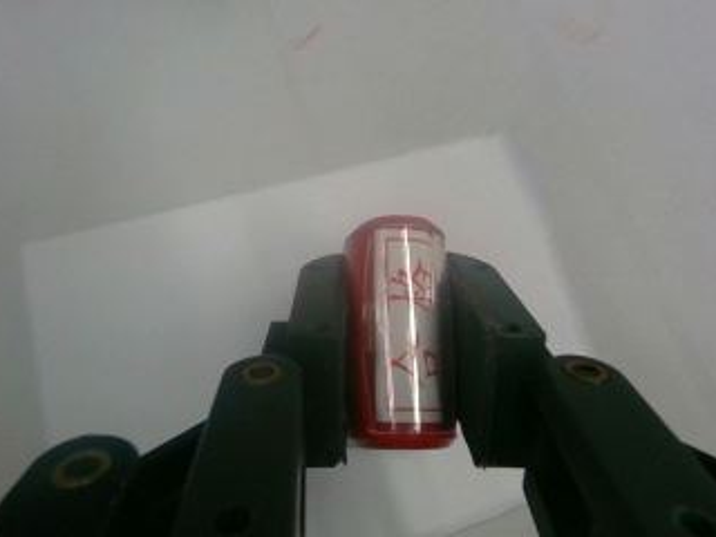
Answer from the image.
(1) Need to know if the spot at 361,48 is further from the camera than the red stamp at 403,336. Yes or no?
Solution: Yes.
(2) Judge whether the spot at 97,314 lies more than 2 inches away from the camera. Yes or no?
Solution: Yes.
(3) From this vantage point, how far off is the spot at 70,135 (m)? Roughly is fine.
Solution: 0.15 meters.
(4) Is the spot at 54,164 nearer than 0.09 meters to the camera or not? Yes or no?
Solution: No.
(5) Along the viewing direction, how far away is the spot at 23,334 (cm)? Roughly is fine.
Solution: 13 centimeters.
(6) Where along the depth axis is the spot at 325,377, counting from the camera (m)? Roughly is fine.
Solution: 0.07 meters.
